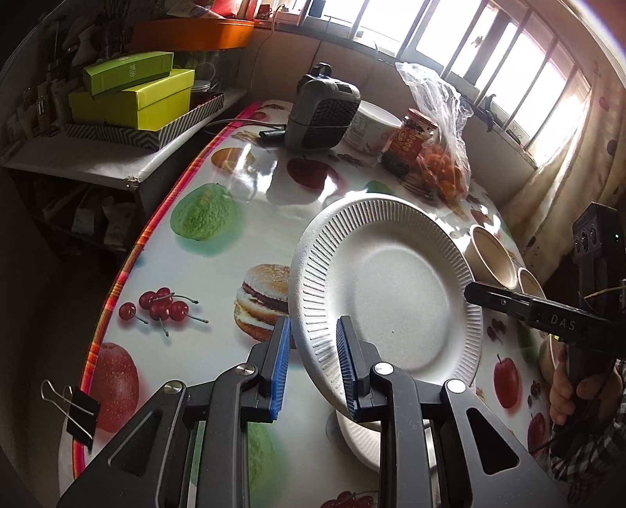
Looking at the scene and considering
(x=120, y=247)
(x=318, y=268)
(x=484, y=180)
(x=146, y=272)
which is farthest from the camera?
(x=484, y=180)

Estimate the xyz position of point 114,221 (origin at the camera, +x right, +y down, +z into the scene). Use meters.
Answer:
(-0.477, -0.099, 0.435)

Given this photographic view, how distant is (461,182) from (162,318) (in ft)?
1.894

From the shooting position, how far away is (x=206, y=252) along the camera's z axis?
8.86 inches

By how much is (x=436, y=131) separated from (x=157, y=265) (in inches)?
21.73

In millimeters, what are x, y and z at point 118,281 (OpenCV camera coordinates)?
(-187, 19, 178)

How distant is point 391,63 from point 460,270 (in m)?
0.608

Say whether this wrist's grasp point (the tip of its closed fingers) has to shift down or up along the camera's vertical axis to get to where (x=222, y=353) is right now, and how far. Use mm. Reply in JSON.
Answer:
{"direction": "down", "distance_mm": 40}

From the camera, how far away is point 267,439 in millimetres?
148

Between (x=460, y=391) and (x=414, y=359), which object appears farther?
(x=414, y=359)

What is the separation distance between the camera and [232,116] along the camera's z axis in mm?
537

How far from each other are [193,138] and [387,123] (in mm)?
383

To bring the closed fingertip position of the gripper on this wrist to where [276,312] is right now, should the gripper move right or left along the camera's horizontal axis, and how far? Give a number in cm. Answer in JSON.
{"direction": "left", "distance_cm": 3.1}

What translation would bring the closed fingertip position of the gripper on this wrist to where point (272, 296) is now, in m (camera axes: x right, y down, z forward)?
(-0.036, -0.003, 0.092)

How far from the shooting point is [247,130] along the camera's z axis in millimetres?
378

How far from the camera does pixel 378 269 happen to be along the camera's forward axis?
166mm

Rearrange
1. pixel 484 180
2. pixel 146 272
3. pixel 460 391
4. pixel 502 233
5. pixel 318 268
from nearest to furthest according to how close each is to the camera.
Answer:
1. pixel 460 391
2. pixel 318 268
3. pixel 146 272
4. pixel 502 233
5. pixel 484 180

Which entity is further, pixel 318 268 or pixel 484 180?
pixel 484 180

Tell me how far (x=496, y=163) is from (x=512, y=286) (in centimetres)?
58.4

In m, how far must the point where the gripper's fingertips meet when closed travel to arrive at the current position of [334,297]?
0.022

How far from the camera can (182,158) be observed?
39.4 centimetres

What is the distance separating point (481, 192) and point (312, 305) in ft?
2.374

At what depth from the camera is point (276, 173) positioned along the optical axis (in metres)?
0.327

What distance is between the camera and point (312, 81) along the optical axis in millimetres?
271

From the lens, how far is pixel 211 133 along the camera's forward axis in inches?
17.75

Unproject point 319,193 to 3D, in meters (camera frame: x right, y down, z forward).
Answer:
(0.011, -0.097, 0.328)
